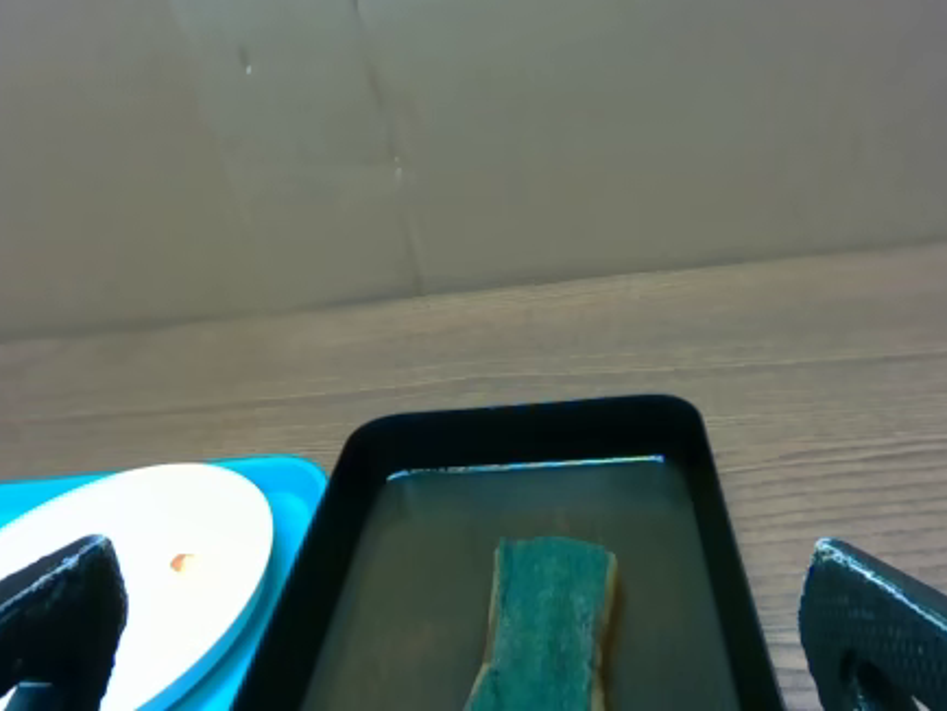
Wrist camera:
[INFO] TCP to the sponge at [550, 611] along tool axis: 0.132 metres
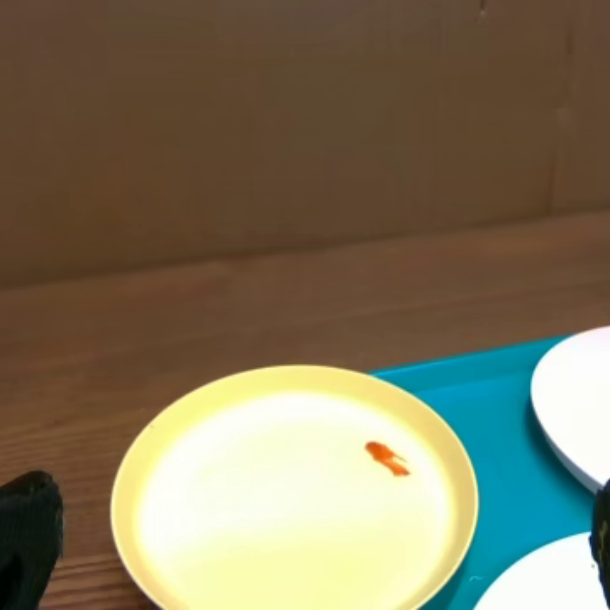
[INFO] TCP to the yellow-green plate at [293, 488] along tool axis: 0.161 metres
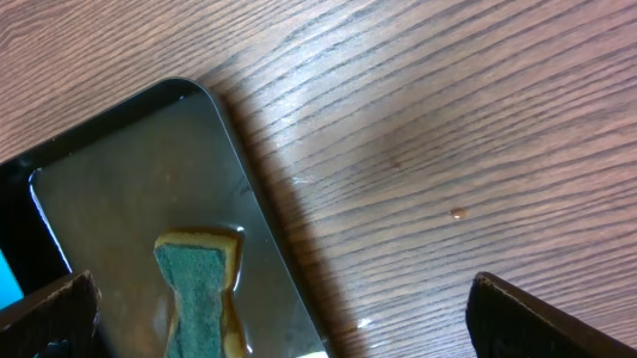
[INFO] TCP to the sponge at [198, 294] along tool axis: 0.119 metres
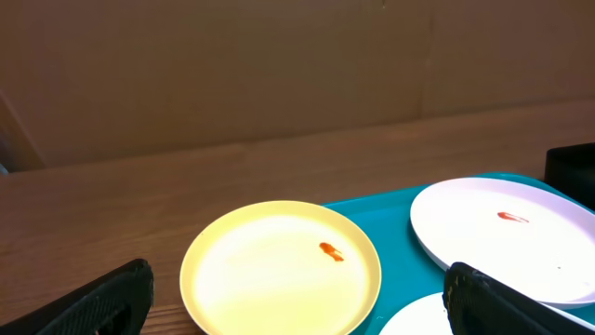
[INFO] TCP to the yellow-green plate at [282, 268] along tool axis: 0.161 metres
